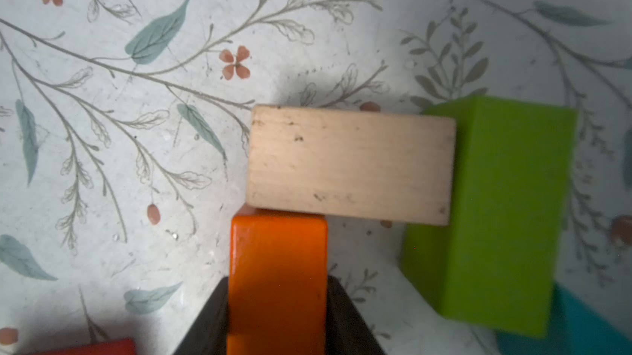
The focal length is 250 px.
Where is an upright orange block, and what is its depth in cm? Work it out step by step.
Position in the image: (278, 279)
Edge pixels: (228, 294), (326, 297)
Span in pixels = sqrt((326 - 228)**2 + (297 - 294)**2) = 98 px
Physical span ~ 2.9 cm
Distance from the camera = focal length * physical span / span in pixels = 250 * 2.9 / 98 = 7.4 cm
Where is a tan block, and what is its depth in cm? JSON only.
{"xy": [349, 163], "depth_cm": 7.4}
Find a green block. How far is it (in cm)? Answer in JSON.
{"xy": [490, 211], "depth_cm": 7.1}
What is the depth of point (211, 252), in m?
0.106
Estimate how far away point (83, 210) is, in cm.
10.9
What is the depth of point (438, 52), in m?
0.101
